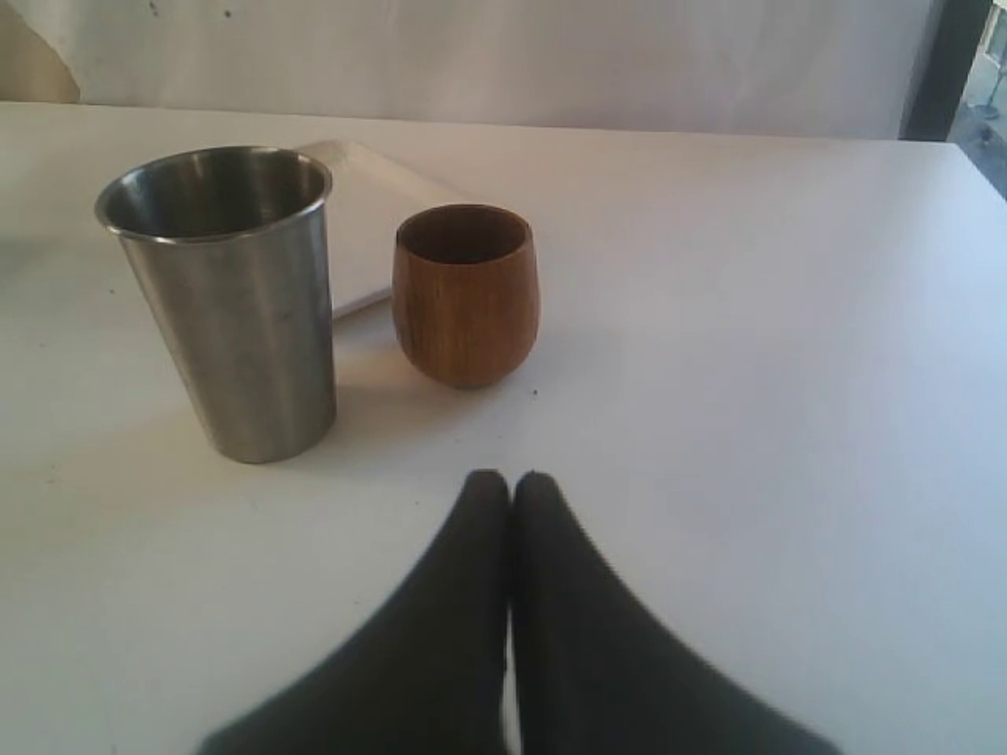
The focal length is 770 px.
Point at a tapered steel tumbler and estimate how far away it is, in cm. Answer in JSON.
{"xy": [236, 298], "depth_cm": 29.1}
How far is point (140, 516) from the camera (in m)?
0.329
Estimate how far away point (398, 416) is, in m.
0.381
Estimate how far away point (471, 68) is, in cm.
68.4
